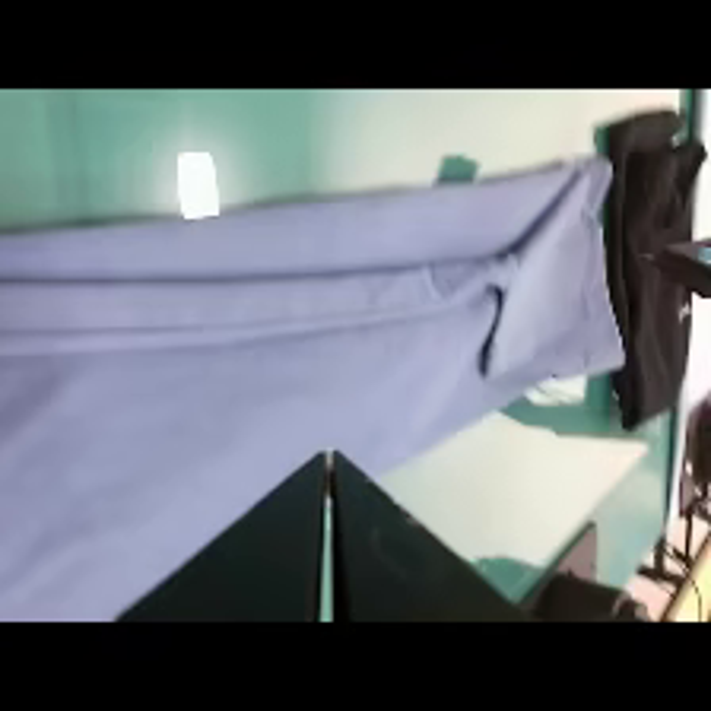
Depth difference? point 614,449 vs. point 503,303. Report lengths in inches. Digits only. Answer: 11.4
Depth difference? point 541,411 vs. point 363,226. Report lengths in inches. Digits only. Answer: 10.6
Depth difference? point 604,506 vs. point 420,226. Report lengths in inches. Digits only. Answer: 14.9
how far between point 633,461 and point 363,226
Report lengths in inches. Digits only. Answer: 25.5
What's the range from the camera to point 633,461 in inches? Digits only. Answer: 37.6
